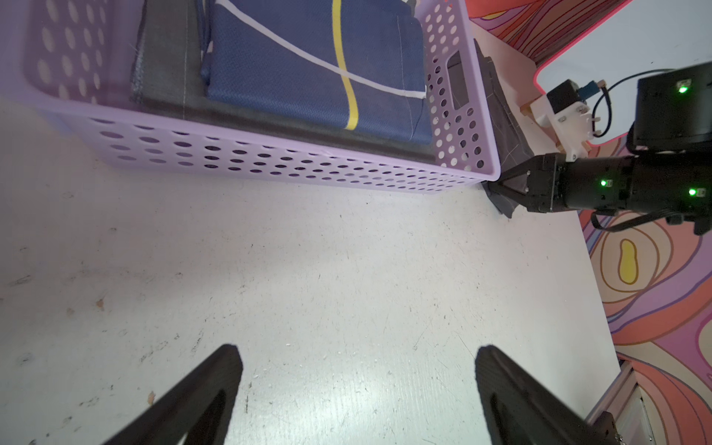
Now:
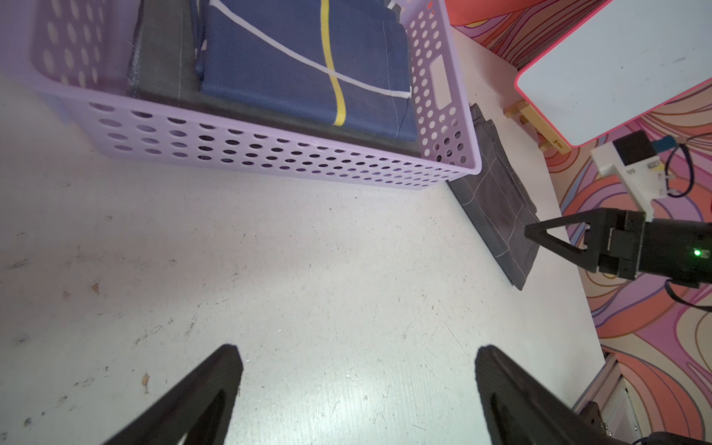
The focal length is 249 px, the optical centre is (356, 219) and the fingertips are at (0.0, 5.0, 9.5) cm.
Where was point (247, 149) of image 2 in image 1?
[255, 158]
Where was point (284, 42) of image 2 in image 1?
[294, 42]
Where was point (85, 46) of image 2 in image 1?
[86, 50]
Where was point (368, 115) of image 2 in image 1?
[381, 118]
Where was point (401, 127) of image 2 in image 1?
[416, 129]
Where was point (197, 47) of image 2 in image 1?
[203, 49]
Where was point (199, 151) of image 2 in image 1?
[205, 160]
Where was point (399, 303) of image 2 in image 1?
[410, 313]
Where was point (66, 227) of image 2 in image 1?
[70, 240]
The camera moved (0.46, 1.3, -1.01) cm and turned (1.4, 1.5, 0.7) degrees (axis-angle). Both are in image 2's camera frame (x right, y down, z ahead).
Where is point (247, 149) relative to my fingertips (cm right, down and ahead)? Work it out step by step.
Same point in image 1: (255, 158)
Lens distortion: small
Corrected for the turn = (255, 158) rotated by (-1.4, -1.5, -0.7) degrees = (247, 165)
Shift in y = 165 − 149 = 16 px
Pixels from centre = 165 − 219 = -54 px
Depth = (focal length × move down − pixels from centre × move ahead) / shift = (249 × 1.3 − (-54) × (-1.01)) / 16 = (323.7 − 54.54) / 16 = 269.16 / 16 = 16.8 cm
Right of the camera ≈ -7.4 cm
Down from the camera ≈ -4.4 cm
From the fingertips = (right, down, depth) − fingertips = (-7.4, -4.4, 16.8) − (0.0, 5.0, 9.5) = (-7.4, -9.4, 7.3) cm
Between the fingers? no
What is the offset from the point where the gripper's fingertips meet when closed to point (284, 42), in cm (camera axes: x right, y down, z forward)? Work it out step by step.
Same point in image 1: (294, 42)
Lens distortion: small
Corrected for the turn = (294, 42) rotated by (-1.4, -1.5, -0.7) degrees = (286, 51)
Shift in y = 51 − 42 = 9 px, too small to triangulate
Depth by eye ≈ 21.7 cm
Right of the camera ≈ -6.3 cm
Down from the camera ≈ -14.4 cm
From the fingertips = (right, down, depth) − fingertips = (-6.3, -14.4, 21.7) − (0.0, 5.0, 9.5) = (-6.3, -19.4, 12.2) cm
Between the fingers? no
